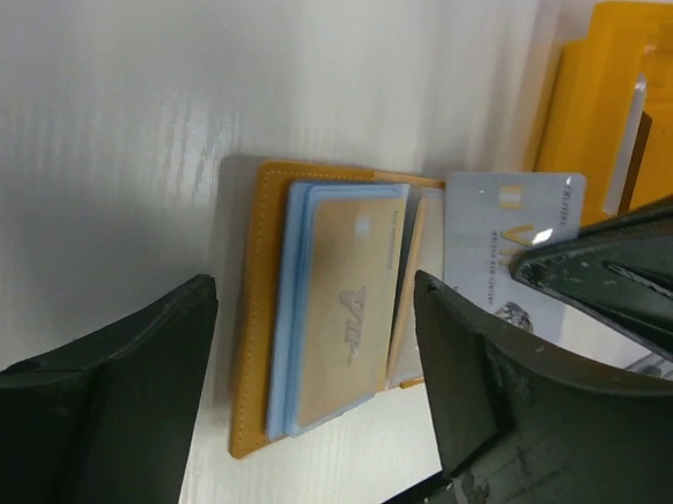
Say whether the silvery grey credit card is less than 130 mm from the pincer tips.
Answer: yes
